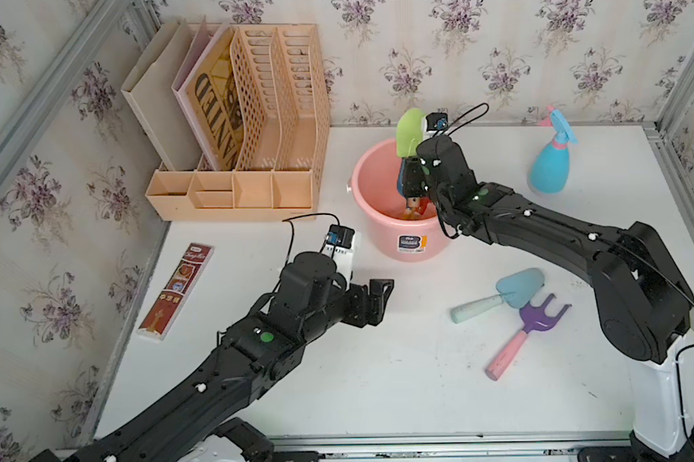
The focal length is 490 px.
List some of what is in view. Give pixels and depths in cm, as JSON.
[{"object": "red brown flat box", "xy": [188, 269], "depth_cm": 95.8}, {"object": "pink yellow magazine", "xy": [207, 87], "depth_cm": 94.0}, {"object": "beige plastic file organizer", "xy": [279, 105], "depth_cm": 107.9}]
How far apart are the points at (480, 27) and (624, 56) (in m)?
0.353
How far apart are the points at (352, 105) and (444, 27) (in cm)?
30.4
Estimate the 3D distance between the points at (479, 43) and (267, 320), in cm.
75.8
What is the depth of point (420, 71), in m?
1.165
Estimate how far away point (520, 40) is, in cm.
110.5
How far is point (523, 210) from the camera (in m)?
0.638
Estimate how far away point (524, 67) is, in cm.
116.0
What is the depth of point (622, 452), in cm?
76.3
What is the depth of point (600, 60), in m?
1.152
